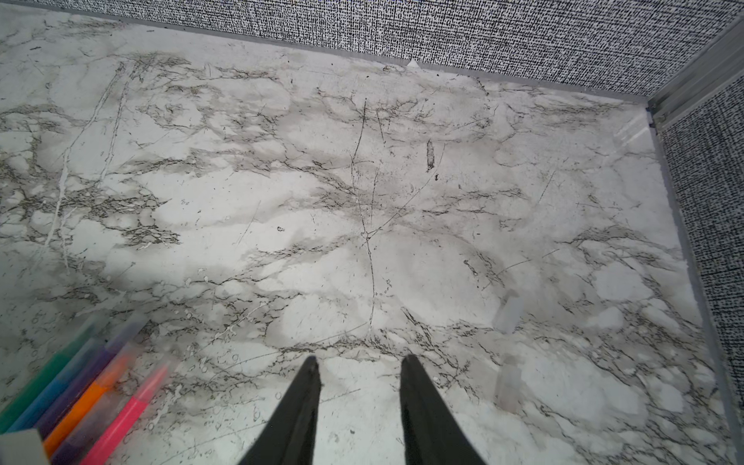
What is the Euclidean distance from the gripper fingertips to the pen cap at (x=122, y=362)? In centimeters, please. Round it.

27

what's the in-plane offset to the pink pen from the tool tip's line
In centimeters, please. Round it. Count left and up as positive.

[21, -16]

Robot self-check: advance 13 centimeters in gripper direction; still short of the pink pen?

No

